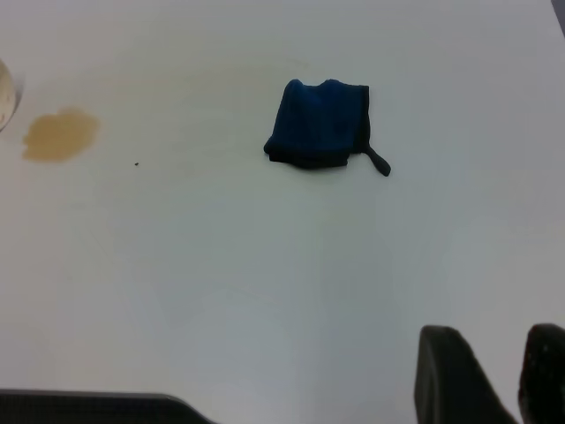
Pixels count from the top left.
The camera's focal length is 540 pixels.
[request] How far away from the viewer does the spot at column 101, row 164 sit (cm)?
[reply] 58.7 cm.
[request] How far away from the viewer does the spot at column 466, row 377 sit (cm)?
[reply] 9.9 cm.
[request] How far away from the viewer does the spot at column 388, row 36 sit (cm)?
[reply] 69.7 cm.
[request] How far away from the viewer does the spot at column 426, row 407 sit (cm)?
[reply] 8.9 cm.
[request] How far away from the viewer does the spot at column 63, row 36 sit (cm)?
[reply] 69.7 cm.
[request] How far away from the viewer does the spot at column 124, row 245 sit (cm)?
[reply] 53.4 cm.
